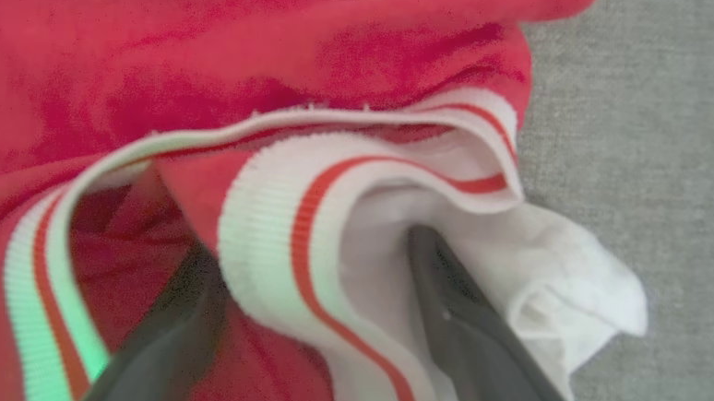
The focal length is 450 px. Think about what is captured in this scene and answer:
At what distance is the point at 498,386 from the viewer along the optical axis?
2.76 inches

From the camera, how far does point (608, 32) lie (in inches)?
4.35

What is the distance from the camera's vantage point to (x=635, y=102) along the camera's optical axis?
111 mm

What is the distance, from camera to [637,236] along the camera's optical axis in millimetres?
111

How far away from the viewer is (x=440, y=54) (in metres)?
0.094

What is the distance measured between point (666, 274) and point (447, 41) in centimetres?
7.6

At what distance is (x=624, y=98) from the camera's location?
11.1cm

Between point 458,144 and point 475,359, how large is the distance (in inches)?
1.61

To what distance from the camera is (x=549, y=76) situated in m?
0.110

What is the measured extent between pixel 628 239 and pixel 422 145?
0.058 meters

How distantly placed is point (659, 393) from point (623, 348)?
0.014m

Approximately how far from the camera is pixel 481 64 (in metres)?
0.095

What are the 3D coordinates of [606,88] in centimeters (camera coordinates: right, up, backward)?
(5.9, 2.7, -11.1)

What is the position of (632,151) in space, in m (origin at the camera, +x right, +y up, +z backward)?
(0.065, 0.012, -0.111)

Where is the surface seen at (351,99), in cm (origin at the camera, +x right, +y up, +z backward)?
(-0.1, 2.1, -9.2)

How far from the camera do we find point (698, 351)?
11.3cm
